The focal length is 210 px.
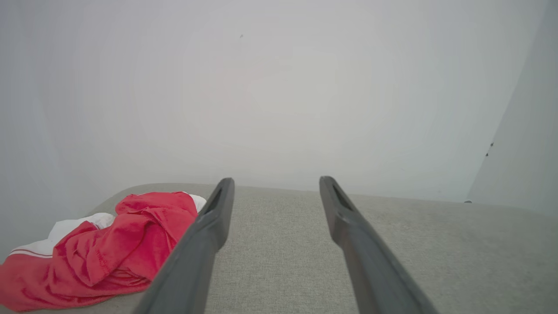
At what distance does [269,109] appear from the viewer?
22.19 inches

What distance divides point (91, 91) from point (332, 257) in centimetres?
67.4

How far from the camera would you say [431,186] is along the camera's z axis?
0.642 metres

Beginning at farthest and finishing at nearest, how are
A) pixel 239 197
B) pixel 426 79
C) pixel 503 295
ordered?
pixel 426 79, pixel 239 197, pixel 503 295

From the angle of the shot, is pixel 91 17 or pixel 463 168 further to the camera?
pixel 463 168

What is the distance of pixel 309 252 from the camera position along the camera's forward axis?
0.975 feet

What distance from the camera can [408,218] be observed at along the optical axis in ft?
1.196

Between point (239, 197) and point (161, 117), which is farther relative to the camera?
point (161, 117)

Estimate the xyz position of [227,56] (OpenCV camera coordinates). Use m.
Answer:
(-0.124, -0.232, 0.516)

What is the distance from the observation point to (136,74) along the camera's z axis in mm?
521

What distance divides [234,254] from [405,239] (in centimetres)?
25.4

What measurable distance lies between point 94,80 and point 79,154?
0.224 meters

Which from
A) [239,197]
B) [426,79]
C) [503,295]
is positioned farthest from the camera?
[426,79]

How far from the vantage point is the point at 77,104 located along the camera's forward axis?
0.539 metres

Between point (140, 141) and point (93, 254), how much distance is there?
43.9 cm

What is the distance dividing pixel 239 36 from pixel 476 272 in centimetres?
60.6

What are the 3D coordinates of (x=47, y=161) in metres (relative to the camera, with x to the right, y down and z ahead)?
(-0.670, 0.028, 0.585)

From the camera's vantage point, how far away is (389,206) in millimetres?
404

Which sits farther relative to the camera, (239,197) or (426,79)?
(426,79)

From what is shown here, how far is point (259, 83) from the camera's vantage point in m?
0.540

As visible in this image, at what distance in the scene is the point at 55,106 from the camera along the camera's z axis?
538 millimetres

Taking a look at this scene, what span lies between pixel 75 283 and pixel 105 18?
55.4 cm

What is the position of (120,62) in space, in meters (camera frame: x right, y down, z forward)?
(-0.387, -0.218, 0.508)
